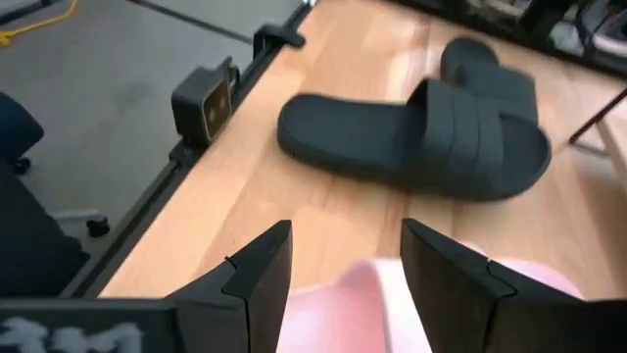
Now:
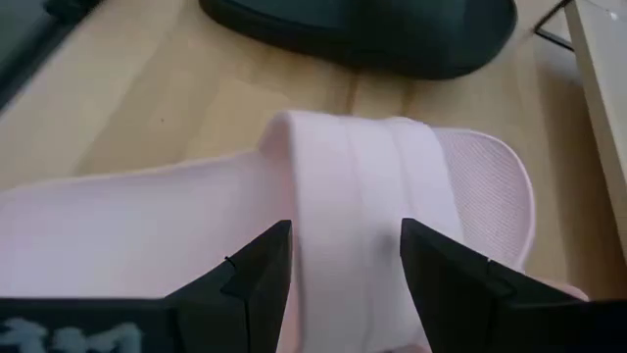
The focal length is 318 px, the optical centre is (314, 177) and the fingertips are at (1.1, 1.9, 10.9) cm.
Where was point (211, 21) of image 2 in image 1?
[287, 156]
